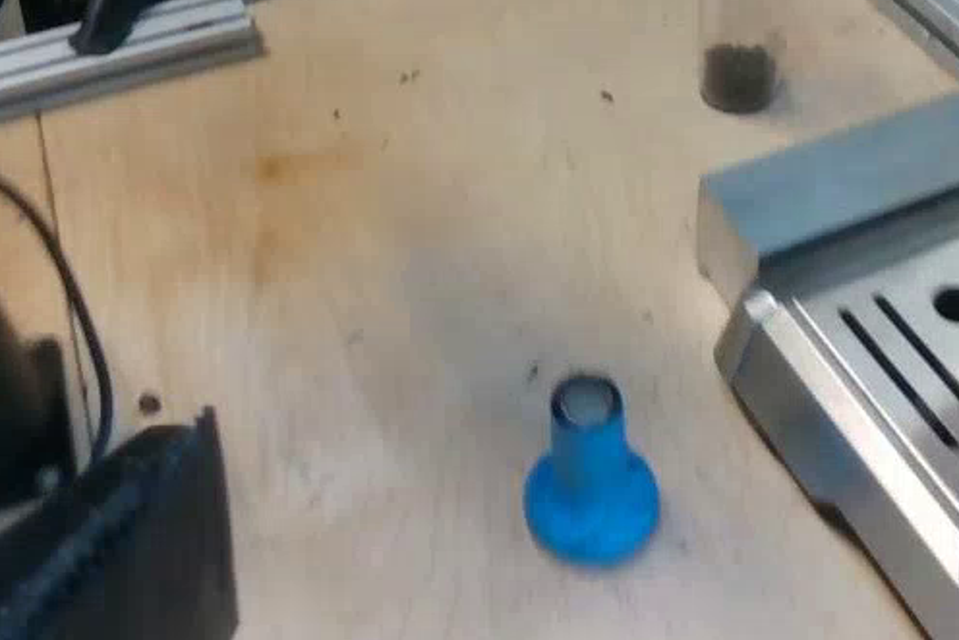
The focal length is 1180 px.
What's the minimum gripper opening that fits around the blue tamper located at (592, 480)? (in centimeters) 4.4cm
What's the distance from my viewpoint to the blue tamper located at (592, 480)? (in centimeters) 40.6cm
